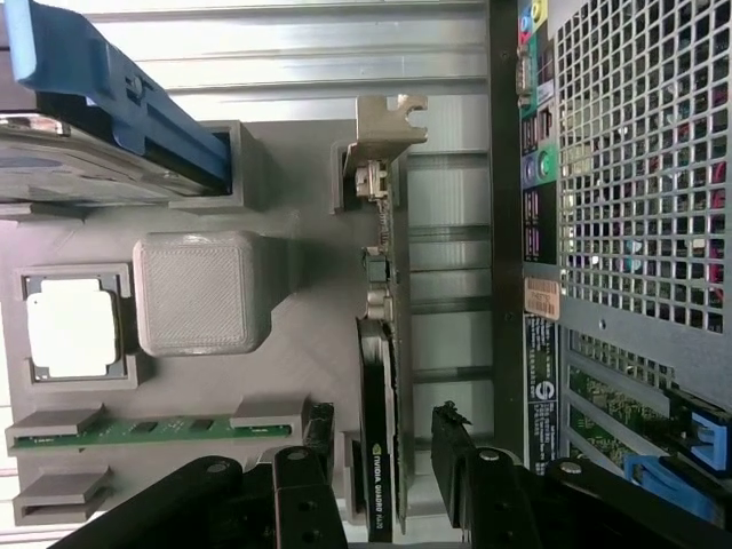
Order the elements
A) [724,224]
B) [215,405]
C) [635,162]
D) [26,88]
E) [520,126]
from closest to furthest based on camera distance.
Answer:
[26,88]
[724,224]
[635,162]
[520,126]
[215,405]

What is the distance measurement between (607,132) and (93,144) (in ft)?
0.510

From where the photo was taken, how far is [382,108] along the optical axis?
0.386 ft

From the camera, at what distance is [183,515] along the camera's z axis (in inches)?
3.19

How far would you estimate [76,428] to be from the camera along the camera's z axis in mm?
219

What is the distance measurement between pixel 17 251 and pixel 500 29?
0.272 m

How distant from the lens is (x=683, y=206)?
0.121 metres

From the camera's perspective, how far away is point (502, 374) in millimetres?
237

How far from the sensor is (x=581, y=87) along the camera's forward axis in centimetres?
16.7

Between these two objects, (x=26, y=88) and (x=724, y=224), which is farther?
(x=724, y=224)

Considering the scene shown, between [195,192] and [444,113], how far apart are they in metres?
0.136

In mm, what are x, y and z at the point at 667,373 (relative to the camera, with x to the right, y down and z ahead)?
(89, 28, 131)

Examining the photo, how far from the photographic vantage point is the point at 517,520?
0.077m

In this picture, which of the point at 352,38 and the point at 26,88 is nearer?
the point at 26,88

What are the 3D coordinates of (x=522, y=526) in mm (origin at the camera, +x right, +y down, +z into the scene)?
(26, 42, 75)

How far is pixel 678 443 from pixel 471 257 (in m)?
0.143

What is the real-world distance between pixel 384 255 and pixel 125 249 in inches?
5.78

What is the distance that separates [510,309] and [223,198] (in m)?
0.152

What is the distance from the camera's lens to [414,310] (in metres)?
0.254

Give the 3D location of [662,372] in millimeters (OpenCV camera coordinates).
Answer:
(89, 28, 134)

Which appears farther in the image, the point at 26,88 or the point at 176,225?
the point at 176,225

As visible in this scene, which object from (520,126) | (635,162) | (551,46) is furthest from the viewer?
(520,126)

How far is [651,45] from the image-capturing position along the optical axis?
12.9 cm
